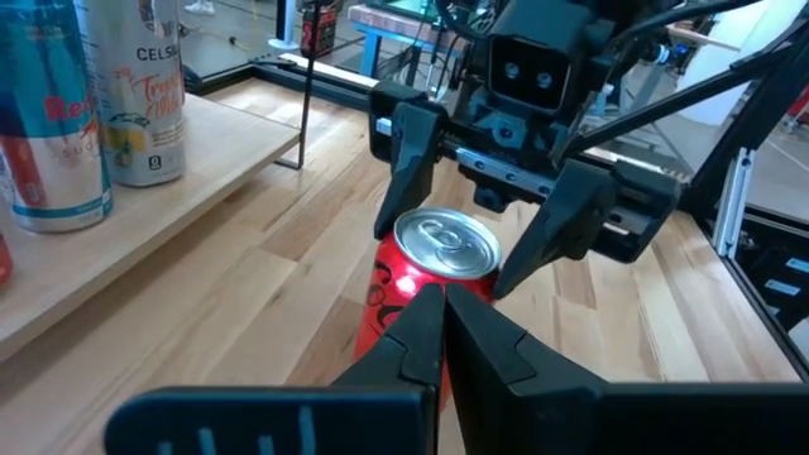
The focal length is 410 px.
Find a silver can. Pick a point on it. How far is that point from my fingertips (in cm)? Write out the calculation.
Where the fingertips would meet: at (445, 302), depth ~ 11.0 cm
Silver can: at (445, 240), depth ~ 19.3 cm
Forward = object depth - fingertip depth = 19.3 - 11.0 = 8.3 cm
Right of the fingertips ~ 0.8 cm
Down from the fingertips ~ -1.5 cm
Distance = sqrt(forward**2 + right**2 + down**2) = sqrt(8.3**2 + 0.8**2 + (-1.5)**2) = 8.5 cm
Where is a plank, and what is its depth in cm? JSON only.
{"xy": [68, 264], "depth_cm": 23.1}
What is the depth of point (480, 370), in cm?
7.0
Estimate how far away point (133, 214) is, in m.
0.279
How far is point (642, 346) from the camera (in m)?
0.350
